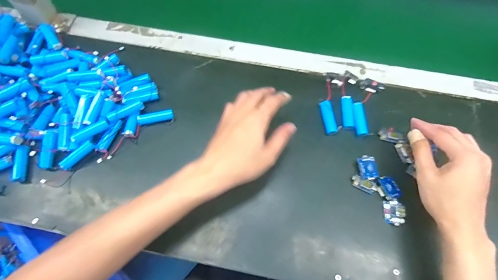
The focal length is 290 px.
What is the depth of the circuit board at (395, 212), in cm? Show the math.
Edges: (394, 199), (394, 226)
True span ≈ 3.3 cm
Span in the image = 226 - 199 = 27 px
Distance from the camera = focal length × true span / span in the image = 290 × 3.3 / 27 = 35.4 cm
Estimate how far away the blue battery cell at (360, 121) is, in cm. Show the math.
Edges: (357, 102), (362, 135)
True span ≈ 4.9 cm
Span in the image = √((362 - 357)² + (135 - 102)²) = 33 px
Distance from the camera = focal length × true span / span in the image = 290 × 4.9 / 33 = 43.1 cm
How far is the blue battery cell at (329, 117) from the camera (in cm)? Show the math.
Edges: (323, 100), (332, 134)
True span ≈ 5.1 cm
Span in the image = √((332 - 323)² + (134 - 100)²) = 35 px
Distance from the camera = focal length × true span / span in the image = 290 × 5.1 / 35 = 42.3 cm
